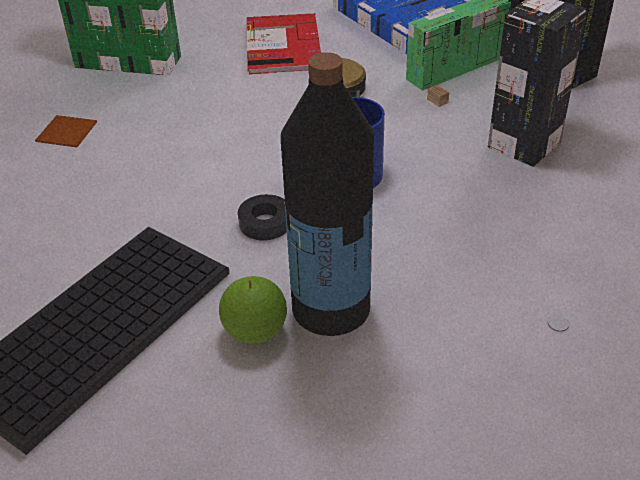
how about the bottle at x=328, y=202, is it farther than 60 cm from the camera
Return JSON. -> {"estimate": true}
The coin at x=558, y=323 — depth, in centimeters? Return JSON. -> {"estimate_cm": 91.1}
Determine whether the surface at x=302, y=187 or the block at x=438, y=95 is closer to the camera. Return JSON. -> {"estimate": "surface at x=302, y=187"}
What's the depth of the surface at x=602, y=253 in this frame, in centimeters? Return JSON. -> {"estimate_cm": 99.4}
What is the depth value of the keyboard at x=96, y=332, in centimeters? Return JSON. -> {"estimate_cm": 90.2}
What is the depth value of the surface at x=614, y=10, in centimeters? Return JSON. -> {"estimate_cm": 144.5}
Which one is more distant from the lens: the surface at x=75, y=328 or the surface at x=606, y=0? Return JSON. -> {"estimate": "surface at x=606, y=0"}
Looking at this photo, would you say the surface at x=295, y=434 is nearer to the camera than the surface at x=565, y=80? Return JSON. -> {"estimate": true}
